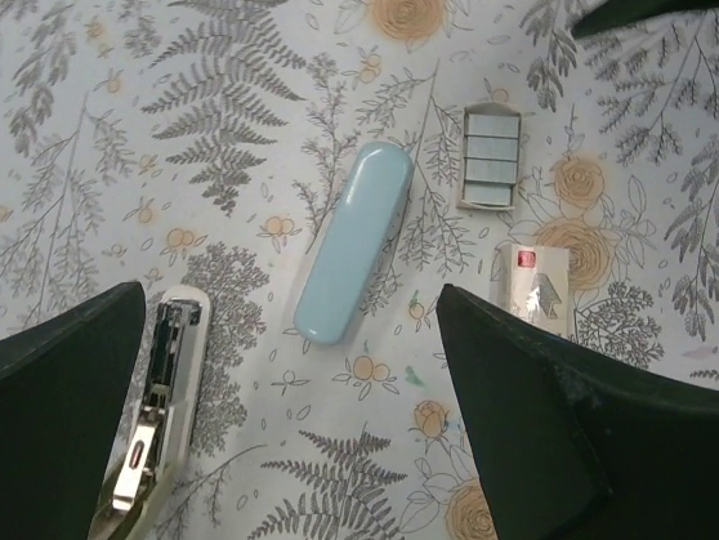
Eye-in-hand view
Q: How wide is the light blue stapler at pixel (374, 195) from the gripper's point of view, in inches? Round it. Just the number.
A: 1
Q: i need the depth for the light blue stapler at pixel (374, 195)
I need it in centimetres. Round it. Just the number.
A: 24
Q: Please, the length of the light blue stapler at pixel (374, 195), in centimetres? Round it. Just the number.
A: 10
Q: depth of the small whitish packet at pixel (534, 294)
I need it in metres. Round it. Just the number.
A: 0.25
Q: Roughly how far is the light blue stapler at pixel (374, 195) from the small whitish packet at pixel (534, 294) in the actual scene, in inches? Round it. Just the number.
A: 4
